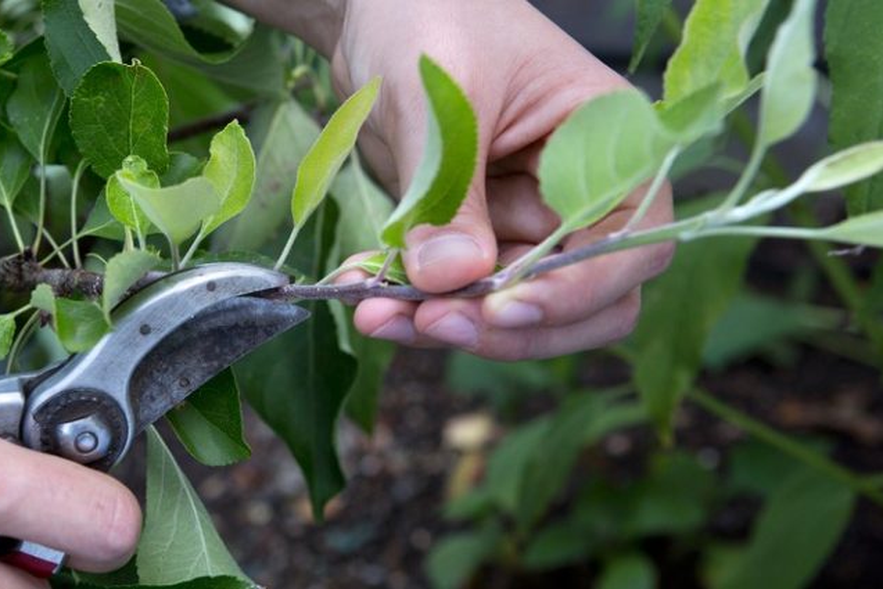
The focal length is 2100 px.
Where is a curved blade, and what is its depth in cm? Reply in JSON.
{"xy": [204, 352], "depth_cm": 63.6}
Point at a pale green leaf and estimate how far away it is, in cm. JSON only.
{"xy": [438, 158], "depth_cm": 55.1}
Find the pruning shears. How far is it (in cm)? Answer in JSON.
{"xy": [122, 377], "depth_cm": 62.4}
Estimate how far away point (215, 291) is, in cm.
61.6
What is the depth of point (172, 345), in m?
0.633
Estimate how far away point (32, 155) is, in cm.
69.4
